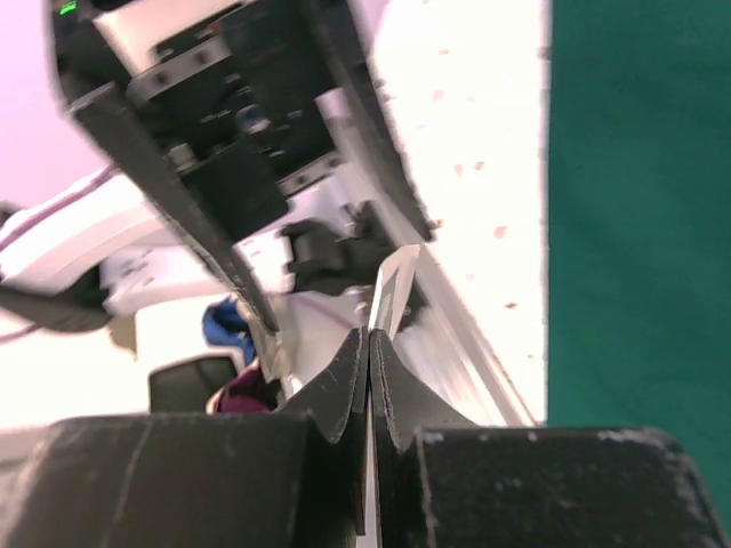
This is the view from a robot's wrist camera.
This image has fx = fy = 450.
Please tell me the depth of point (283, 139) as seen from the camera. (in cm) 24 centimetres
Tell me how far into the scene point (345, 26) sits, measured from the camera. (in cm) 20 centimetres
Which of these two is further from the camera: point (434, 170), point (211, 345)? Point (211, 345)
How far back from the lens is point (65, 357), in cm? 226 centimetres
